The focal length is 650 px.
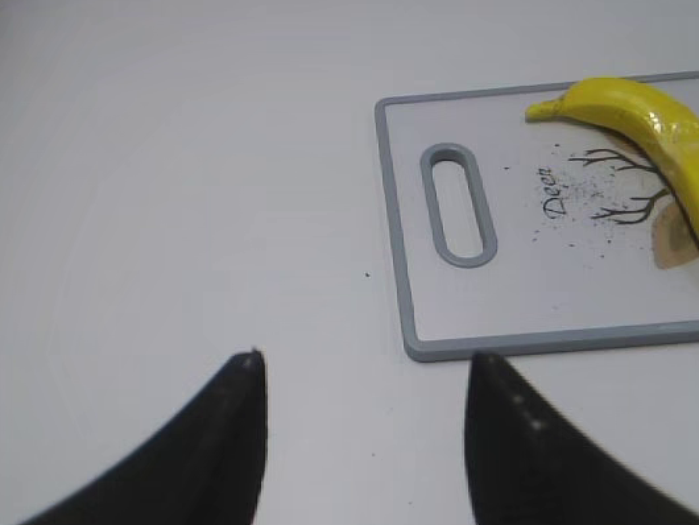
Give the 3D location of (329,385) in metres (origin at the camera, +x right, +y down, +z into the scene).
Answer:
(-0.012, 0.070, 0.371)

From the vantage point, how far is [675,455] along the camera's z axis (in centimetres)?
33.9

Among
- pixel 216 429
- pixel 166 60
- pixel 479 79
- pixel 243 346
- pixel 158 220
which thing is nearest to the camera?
pixel 216 429

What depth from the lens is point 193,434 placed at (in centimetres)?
8.9

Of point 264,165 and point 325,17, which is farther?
point 325,17

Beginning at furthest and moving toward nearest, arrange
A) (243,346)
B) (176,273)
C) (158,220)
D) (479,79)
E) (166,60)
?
(166,60), (479,79), (158,220), (176,273), (243,346)

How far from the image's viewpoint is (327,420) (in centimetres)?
35.9

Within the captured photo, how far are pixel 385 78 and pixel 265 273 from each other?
212 mm

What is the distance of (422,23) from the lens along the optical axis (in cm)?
57.2

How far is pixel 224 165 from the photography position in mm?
480

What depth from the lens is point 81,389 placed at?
0.379 metres

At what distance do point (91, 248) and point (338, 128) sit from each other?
198 mm

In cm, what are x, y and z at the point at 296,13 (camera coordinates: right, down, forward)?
(-5.0, -23.0, 59.1)

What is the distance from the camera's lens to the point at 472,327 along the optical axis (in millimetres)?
381

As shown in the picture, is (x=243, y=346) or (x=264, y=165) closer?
(x=243, y=346)

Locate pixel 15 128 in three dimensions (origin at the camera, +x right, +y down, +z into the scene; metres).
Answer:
(-0.266, -0.107, 0.516)

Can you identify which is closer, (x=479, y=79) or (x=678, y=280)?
(x=678, y=280)

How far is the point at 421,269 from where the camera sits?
1.339 feet

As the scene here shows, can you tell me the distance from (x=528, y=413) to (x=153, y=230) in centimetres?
38.9

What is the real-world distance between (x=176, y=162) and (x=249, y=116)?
7.1cm

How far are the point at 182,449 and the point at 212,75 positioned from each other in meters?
0.501

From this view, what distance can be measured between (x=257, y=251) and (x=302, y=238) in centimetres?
3.1

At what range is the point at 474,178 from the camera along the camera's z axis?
45.0cm
